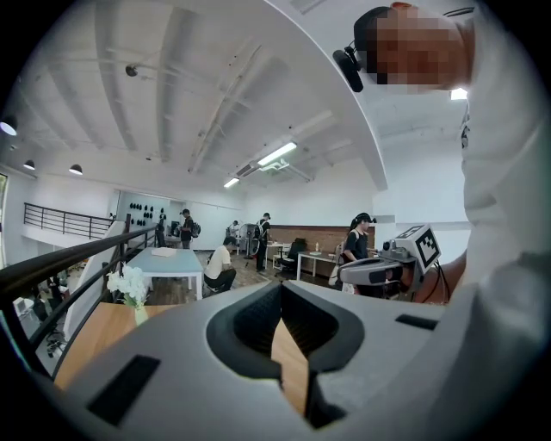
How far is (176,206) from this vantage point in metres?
5.309

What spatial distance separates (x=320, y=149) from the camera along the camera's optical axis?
2.831 meters

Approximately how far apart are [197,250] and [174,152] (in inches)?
155.53

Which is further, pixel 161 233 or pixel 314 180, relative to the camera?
pixel 314 180

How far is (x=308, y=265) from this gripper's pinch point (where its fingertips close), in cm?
379.5

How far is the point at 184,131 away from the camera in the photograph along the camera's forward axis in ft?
8.706

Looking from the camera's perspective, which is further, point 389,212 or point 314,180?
point 314,180

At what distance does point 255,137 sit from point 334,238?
323.8 cm

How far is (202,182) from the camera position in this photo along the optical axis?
5.158 meters

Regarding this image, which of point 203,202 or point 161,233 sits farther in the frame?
point 203,202

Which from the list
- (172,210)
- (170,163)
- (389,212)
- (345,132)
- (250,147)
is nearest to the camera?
(345,132)

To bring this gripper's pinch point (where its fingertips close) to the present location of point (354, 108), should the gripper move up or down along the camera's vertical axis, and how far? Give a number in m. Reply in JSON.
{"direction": "up", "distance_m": 0.886}

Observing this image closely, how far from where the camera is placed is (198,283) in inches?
45.44

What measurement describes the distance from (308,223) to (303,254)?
112.4 centimetres

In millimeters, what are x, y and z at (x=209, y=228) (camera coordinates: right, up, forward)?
(-3014, -487, 5325)

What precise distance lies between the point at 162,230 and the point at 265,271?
9.136 ft

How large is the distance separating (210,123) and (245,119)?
768 millimetres

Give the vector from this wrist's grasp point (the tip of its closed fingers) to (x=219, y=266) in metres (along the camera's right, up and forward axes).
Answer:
(-0.957, -0.748, 1.836)

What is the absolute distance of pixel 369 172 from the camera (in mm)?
1635

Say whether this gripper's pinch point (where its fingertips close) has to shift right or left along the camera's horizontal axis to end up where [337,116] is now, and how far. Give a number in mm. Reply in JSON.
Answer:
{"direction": "right", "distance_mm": 480}

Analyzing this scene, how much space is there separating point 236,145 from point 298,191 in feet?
7.602

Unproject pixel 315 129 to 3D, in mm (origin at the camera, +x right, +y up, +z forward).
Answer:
(750, 1770, 2267)

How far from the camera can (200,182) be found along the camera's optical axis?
5.104 m

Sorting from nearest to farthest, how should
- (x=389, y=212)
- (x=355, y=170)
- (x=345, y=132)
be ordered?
(x=345, y=132)
(x=389, y=212)
(x=355, y=170)

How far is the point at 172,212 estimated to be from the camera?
5.220 meters

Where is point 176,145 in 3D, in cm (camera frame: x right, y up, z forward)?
(-321.8, 228.4, 320.8)

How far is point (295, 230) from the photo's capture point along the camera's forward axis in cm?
404.9
